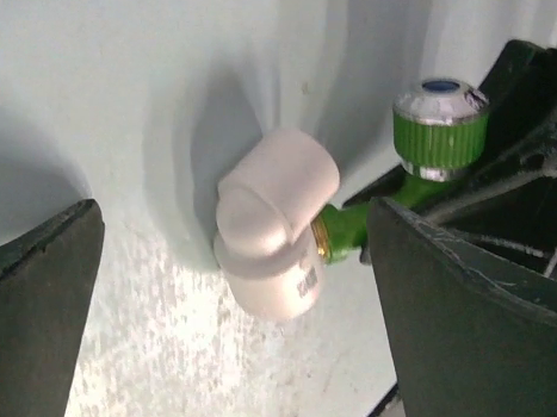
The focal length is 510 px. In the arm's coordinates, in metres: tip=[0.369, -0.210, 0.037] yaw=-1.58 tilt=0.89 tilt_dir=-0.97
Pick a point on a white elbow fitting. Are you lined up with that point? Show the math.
White elbow fitting: pixel (276, 191)
Where the gripper would land if lowered vertically: (161, 172)
Error right in the image ~ 0.028 m
Error up in the image ~ -0.008 m
Image right, in the arm's axes = (cos(yaw), sin(yaw)) = (cos(-1.58), sin(-1.58)) = (-0.009, -1.000)
Image up, in the arm's axes = (-sin(yaw), cos(yaw)) = (1.000, -0.009)
Move = error right * image right + error up * image up = 0.028 * (-0.009, -1.000) + (-0.008) * (1.000, -0.009) = (-0.008, -0.028) m
Goal = tip + move = (0.369, -0.210) + (-0.008, -0.028) = (0.361, -0.238) m
Length of the move = sqrt((-0.008)**2 + (-0.028)**2) = 0.029 m
Lined up (within 0.02 m)? 0.029 >= 0.02, so no
